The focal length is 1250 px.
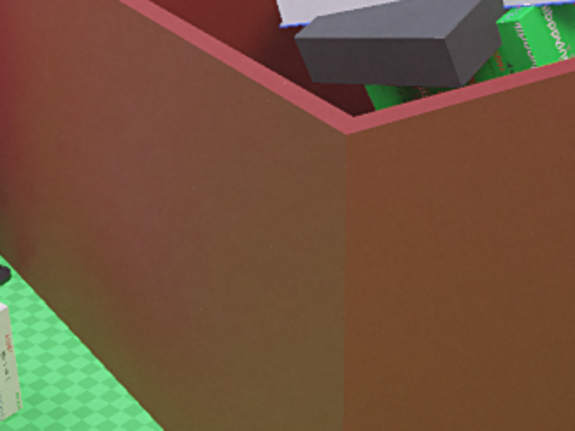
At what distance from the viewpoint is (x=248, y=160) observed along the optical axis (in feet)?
1.558

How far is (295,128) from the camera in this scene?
43.8 cm

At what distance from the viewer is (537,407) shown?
532mm

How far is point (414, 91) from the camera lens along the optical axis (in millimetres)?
726

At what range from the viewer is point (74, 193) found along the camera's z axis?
2.119ft
